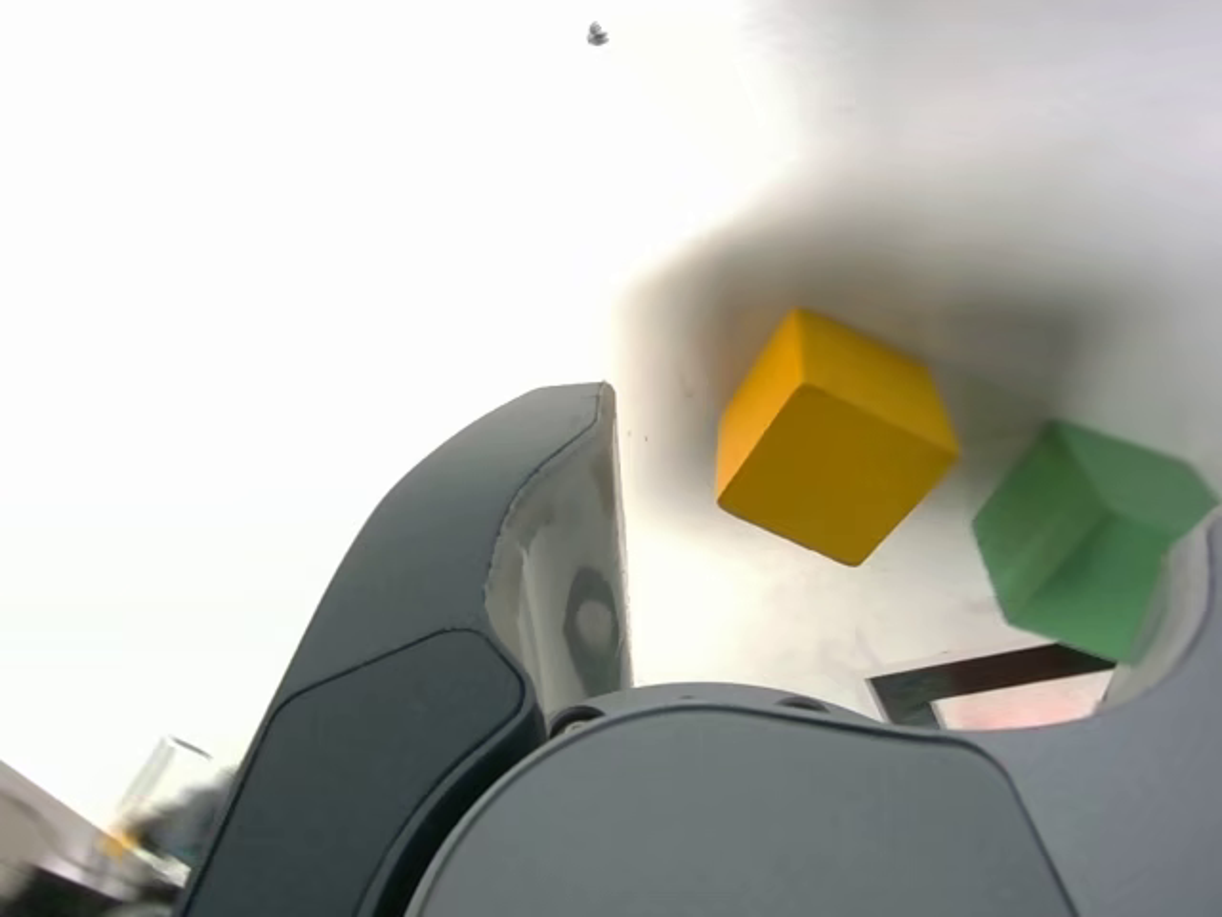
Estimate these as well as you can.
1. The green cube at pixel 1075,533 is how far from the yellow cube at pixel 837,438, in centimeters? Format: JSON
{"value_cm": 6.3}
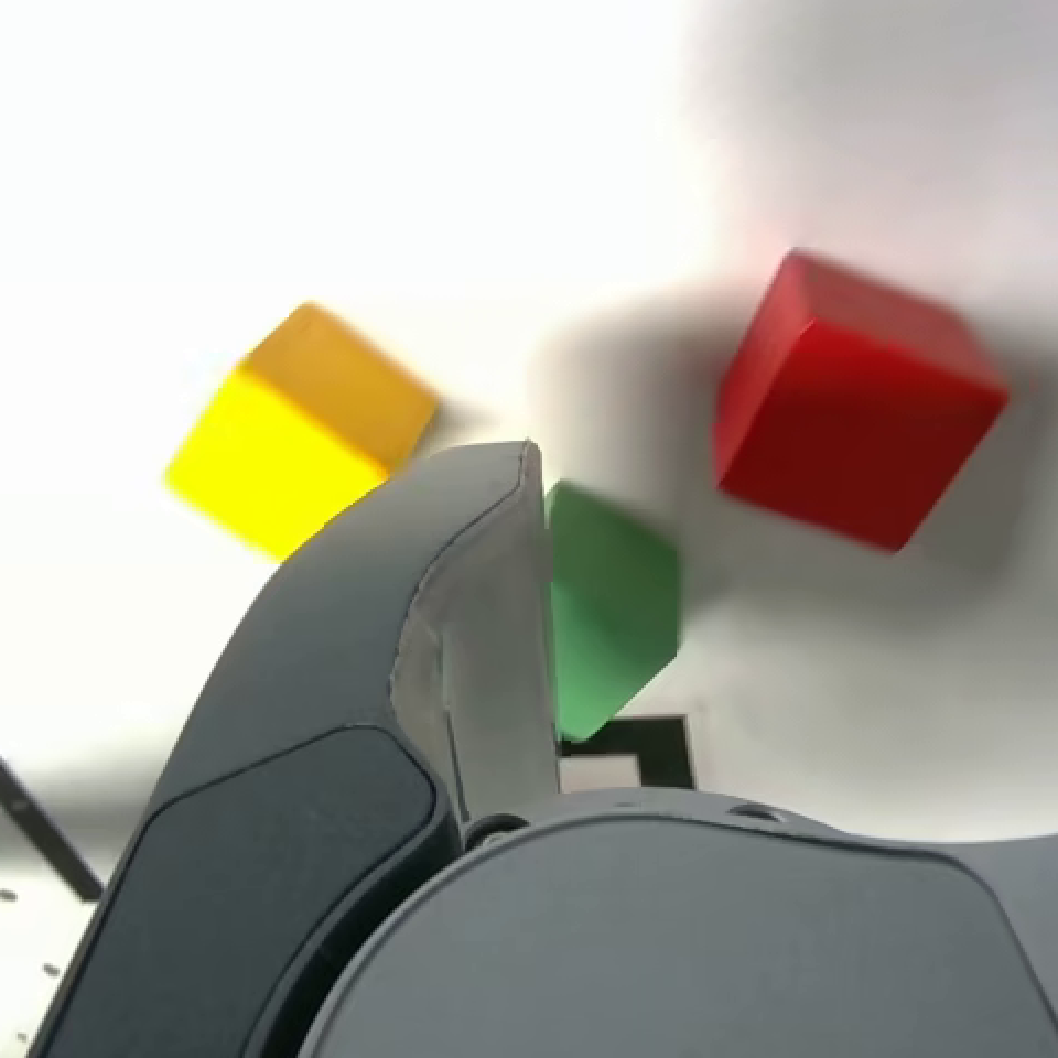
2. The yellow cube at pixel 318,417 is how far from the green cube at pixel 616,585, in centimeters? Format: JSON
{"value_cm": 7.8}
